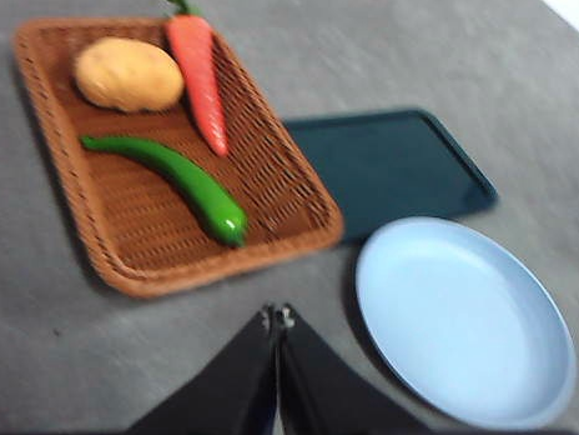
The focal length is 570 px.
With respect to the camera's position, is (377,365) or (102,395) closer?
(102,395)

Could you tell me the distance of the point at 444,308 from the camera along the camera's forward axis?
50.6 centimetres

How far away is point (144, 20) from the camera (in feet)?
1.723

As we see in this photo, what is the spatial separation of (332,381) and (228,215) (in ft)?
1.150

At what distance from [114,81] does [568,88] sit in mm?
694

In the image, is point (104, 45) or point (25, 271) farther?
point (104, 45)

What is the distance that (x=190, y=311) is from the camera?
0.421 metres

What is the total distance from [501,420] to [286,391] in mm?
388

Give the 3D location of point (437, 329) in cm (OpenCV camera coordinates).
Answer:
(12.6, 9.5, 48.8)

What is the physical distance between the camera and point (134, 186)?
1.518ft

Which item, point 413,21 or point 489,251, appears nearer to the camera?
point 489,251

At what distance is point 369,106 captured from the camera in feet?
2.181

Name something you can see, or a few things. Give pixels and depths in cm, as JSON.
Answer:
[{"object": "brown wicker basket", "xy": [281, 164], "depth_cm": 48.0}, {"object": "yellow-orange fruit", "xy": [127, 76], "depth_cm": 47.5}, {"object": "carrot", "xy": [200, 63], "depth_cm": 51.4}, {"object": "pepper", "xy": [175, 173], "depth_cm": 45.7}]

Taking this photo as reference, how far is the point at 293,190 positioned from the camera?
469 millimetres

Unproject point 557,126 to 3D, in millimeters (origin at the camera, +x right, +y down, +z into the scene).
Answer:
(362, -123, 777)

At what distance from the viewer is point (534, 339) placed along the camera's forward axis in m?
0.513

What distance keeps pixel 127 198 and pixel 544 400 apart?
37.1cm

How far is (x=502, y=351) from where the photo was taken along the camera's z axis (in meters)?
0.496
